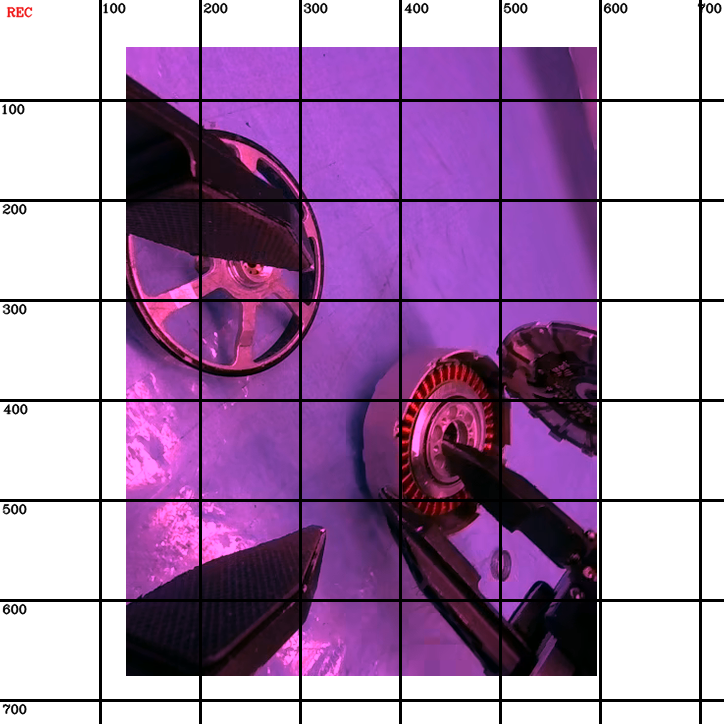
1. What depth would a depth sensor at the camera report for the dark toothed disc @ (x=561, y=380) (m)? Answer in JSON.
{"answer_m": 0.177}
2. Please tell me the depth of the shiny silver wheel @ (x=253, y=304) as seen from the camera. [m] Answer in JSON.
{"answer_m": 0.158}
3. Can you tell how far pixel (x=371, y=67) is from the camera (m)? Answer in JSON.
{"answer_m": 0.226}
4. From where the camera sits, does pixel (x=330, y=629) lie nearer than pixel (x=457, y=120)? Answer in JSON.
{"answer": true}
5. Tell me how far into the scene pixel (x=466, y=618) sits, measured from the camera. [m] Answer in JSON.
{"answer_m": 0.145}
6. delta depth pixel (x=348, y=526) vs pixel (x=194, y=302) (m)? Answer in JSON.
{"answer_m": 0.048}
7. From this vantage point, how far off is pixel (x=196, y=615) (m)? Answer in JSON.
{"answer_m": 0.070}
